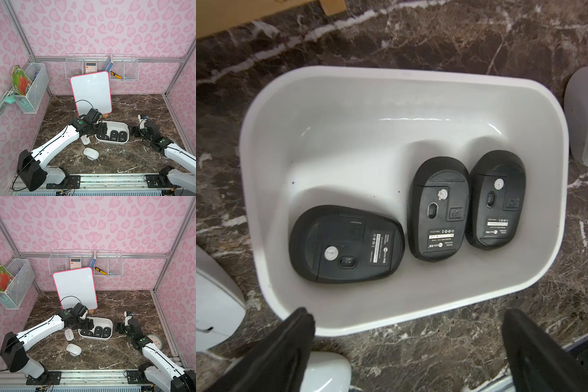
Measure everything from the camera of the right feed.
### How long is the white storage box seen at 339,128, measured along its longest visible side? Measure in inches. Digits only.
9.6

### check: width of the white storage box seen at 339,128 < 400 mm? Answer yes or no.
Yes

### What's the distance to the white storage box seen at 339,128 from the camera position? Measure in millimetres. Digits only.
192

